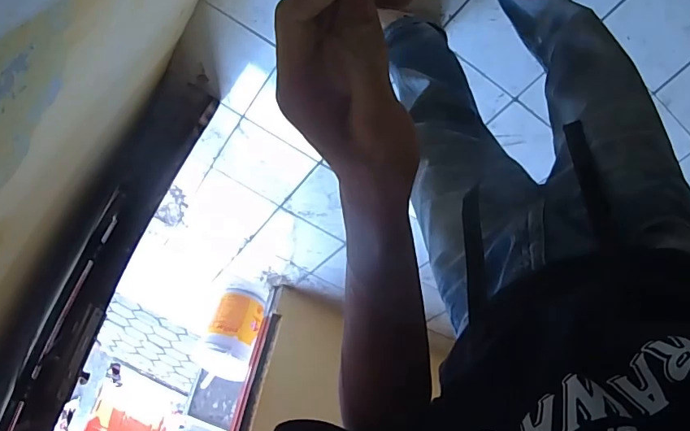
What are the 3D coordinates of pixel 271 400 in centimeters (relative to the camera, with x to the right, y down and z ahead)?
(-30.4, 76.1, 192.7)

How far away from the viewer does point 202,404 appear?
2.754m

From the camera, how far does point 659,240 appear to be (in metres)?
0.414

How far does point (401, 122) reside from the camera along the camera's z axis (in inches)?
10.52

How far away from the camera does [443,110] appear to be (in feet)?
3.027

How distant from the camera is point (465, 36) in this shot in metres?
1.274

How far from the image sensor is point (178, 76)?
4.938 feet

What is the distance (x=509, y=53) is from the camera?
1.256 m

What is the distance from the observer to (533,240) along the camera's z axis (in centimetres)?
53.0

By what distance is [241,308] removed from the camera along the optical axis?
2.478 metres
